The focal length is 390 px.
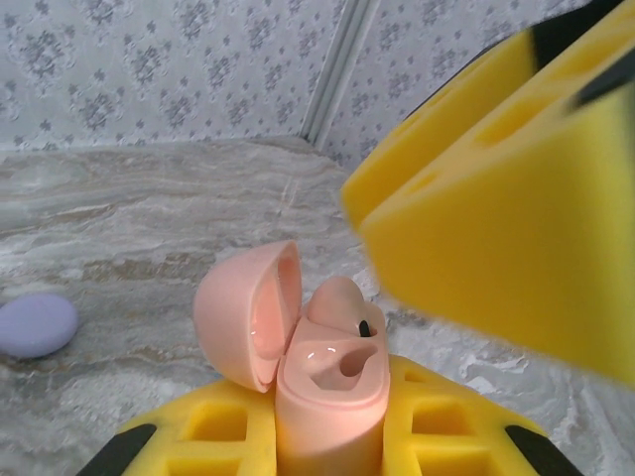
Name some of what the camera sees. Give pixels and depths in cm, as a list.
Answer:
- pink charging case [328, 396]: 5.9 cm

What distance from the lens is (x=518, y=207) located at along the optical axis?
4.0cm

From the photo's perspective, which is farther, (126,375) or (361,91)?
(361,91)

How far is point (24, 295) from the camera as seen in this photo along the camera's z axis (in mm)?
297

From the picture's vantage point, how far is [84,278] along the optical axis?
0.328 meters

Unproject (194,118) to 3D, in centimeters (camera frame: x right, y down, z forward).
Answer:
(-18.6, -18.4, 59.7)

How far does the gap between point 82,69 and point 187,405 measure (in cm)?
50.2

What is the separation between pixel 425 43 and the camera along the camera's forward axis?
64.3cm

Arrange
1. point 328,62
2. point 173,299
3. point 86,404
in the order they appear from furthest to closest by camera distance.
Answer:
point 328,62 > point 173,299 > point 86,404

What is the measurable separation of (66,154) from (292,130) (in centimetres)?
43.4

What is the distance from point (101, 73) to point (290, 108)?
356 mm

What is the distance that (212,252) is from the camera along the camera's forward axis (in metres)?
0.410

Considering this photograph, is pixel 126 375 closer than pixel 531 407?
Yes

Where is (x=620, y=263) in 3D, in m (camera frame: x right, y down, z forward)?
(0.030, 0.002, 0.038)

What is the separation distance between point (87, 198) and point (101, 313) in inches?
6.06

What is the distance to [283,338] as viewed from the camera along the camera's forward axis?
7.2cm

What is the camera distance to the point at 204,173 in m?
0.529

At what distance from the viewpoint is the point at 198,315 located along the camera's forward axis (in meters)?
0.063
